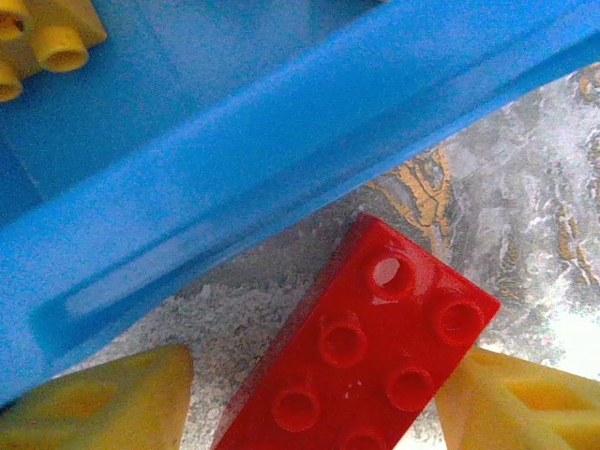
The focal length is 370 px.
Guess how far the red lego at (x=361, y=361) is from the lens.

2.9 in.

I want to know how far the worktop at (x=525, y=187) is from the camera.

3.5 in.

If I'm looking through this camera, how far away is pixel (x=284, y=369)?

2.9 in.

Distance from the worktop at (x=525, y=187) to the red lego at (x=361, y=361)?

2.3 in.

Any idea how far pixel (x=70, y=135) is from pixel (x=284, y=369)?

2.9 in.

How far does pixel (x=166, y=89) lie from the point of view of this shot?

3.3 in.

